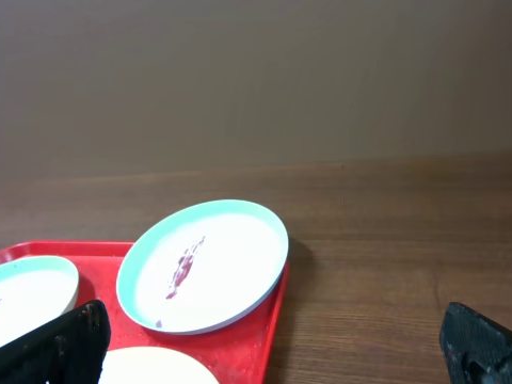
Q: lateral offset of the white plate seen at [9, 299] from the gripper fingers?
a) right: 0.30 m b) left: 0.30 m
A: b) left: 0.30 m
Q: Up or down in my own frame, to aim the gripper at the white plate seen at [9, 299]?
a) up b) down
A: b) down
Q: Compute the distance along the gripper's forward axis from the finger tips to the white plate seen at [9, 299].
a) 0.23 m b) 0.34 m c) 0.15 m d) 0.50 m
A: a) 0.23 m
